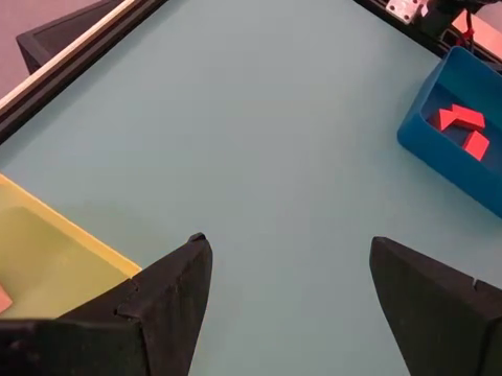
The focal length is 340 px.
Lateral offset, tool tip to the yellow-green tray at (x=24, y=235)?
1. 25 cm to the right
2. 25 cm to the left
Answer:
2. 25 cm to the left
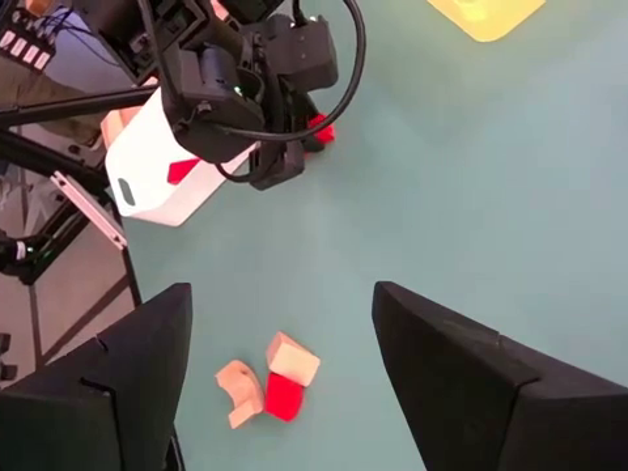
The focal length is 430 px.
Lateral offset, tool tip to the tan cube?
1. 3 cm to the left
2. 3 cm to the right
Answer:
2. 3 cm to the right
